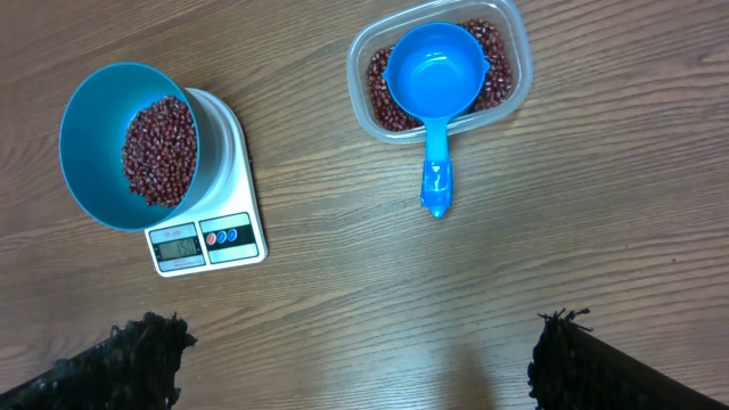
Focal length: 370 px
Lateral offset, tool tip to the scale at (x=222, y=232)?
16.8 centimetres to the left
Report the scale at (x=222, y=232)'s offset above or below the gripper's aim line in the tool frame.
14.4 centimetres down
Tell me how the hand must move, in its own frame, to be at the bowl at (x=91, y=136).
30.1 centimetres to the left, then 2.9 centimetres down, then 32.6 centimetres forward
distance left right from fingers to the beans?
22.3 centimetres to the left
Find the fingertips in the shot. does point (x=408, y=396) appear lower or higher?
Lower
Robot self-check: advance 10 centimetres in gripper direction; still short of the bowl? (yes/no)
Yes
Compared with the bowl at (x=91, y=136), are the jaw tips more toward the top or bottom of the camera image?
Bottom
